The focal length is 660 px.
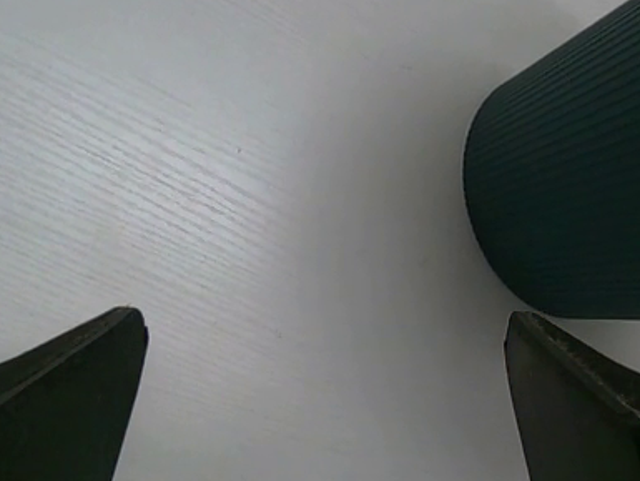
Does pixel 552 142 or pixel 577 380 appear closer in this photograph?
pixel 577 380

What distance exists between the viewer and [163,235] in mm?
304

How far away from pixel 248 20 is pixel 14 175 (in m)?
0.141

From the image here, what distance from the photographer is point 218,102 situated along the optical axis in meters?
0.327

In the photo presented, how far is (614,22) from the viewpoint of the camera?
0.985 feet

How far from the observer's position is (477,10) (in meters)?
0.416

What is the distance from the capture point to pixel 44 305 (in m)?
0.277

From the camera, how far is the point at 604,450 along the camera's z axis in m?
0.091

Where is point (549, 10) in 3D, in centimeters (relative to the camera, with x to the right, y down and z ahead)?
(15.9, -15.9, 44.7)

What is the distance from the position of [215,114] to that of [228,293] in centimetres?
8.9

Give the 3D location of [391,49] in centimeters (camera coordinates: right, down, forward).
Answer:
(4.2, -11.1, 38.0)

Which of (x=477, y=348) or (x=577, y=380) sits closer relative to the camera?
(x=577, y=380)

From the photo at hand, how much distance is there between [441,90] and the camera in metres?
0.392

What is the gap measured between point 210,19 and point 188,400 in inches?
7.38

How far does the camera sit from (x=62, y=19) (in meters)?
0.300

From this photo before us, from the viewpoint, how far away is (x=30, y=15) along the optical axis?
0.294 m

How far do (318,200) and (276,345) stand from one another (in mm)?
78

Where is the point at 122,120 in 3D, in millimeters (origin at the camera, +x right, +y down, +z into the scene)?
(-91, -55, 305)

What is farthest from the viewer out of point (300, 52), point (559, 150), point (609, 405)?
point (300, 52)

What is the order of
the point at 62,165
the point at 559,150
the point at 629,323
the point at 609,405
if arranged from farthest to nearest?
the point at 629,323, the point at 559,150, the point at 62,165, the point at 609,405

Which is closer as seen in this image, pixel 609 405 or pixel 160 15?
pixel 609 405

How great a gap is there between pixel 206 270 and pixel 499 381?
184mm

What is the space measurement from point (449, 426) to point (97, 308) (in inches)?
7.73
